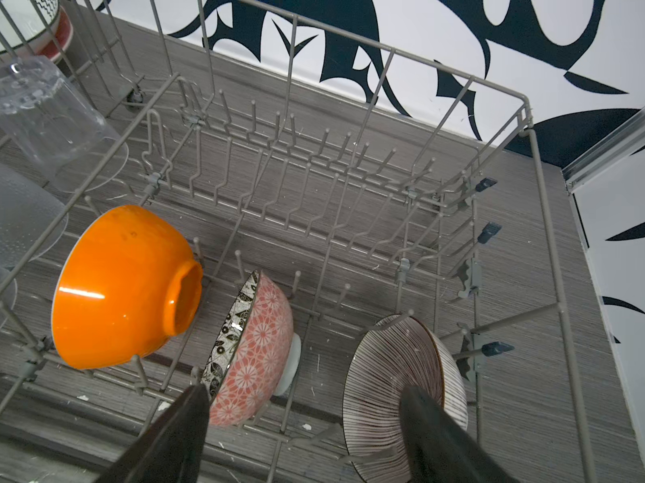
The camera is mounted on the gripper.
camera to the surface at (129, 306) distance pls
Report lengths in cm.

16.2 centimetres

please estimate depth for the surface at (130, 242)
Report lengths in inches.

6.7 inches

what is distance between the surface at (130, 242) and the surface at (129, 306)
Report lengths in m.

0.038 metres

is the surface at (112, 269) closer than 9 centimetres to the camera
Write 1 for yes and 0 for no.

0

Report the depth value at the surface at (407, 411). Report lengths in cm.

9.1 centimetres

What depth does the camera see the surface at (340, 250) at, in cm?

35.4 centimetres

